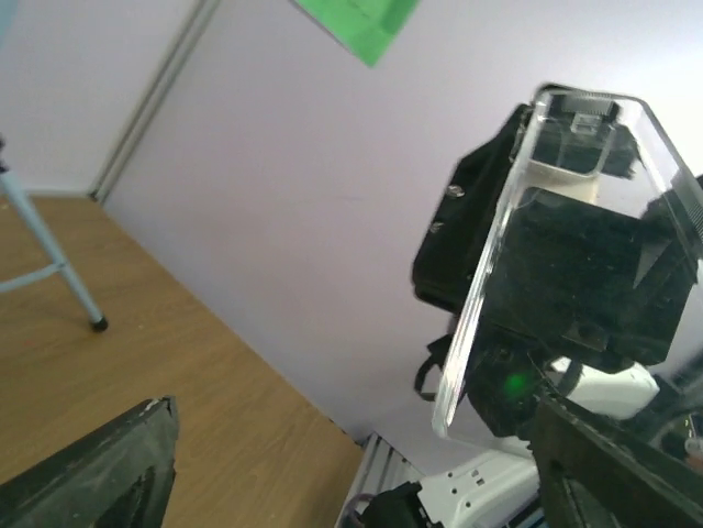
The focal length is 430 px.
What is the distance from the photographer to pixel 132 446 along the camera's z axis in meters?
0.078

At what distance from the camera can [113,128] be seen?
0.789 metres

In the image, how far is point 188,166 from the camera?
2.669ft

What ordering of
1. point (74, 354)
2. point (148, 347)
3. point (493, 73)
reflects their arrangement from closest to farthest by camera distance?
1. point (74, 354)
2. point (148, 347)
3. point (493, 73)

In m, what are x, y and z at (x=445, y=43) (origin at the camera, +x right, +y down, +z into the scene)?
(0.151, -0.356, 0.678)

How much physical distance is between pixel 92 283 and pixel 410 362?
1.716 ft

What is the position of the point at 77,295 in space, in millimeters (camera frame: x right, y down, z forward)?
(-318, 31, 498)

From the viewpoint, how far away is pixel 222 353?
706 mm

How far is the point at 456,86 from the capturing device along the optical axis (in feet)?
2.239

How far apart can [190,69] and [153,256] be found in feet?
1.153

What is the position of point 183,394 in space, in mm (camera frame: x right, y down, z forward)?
(-225, 170, 582)

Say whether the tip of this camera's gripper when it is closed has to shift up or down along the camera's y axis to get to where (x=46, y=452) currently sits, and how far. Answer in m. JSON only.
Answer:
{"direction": "down", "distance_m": 0.143}

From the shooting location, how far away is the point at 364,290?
755 mm

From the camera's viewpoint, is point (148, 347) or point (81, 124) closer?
point (148, 347)

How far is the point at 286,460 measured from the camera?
0.606 m

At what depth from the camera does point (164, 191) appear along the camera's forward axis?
0.833 metres

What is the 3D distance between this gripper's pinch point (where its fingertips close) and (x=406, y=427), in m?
0.739

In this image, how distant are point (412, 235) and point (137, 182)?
550 millimetres

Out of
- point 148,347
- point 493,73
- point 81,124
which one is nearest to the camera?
point 148,347

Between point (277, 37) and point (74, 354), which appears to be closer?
point (74, 354)

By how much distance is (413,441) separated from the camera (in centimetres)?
78.6

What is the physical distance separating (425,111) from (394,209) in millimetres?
165

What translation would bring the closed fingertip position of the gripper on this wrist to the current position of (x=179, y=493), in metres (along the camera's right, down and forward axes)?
(-0.186, 0.210, 0.370)

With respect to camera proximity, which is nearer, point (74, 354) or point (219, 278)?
point (74, 354)

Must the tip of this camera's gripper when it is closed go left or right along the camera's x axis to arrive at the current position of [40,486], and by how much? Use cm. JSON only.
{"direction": "left", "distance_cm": 4.4}

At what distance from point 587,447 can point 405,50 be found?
2.393 ft

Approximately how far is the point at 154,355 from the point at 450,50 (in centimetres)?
64.3
